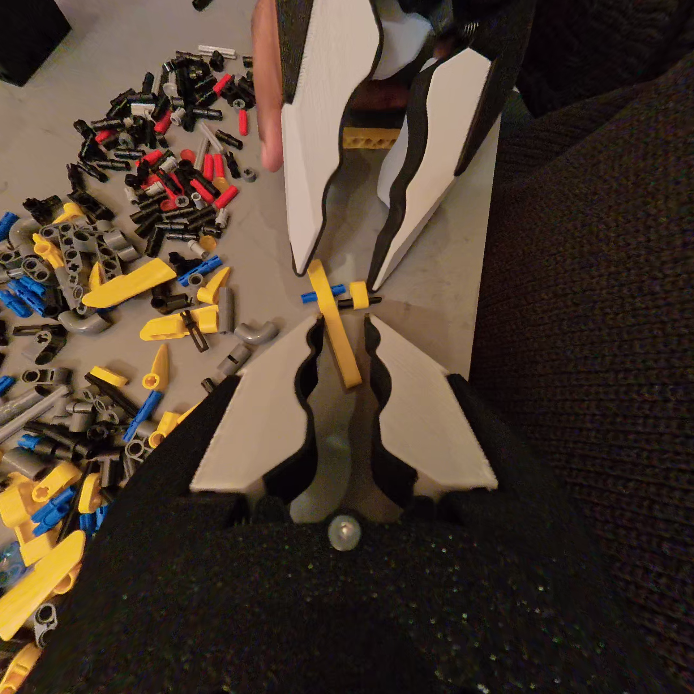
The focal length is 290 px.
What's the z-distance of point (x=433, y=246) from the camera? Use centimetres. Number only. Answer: 17.3
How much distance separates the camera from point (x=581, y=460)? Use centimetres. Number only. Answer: 11.3
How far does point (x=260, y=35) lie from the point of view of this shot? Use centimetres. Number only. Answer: 11.7
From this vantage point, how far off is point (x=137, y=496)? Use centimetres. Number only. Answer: 6.1
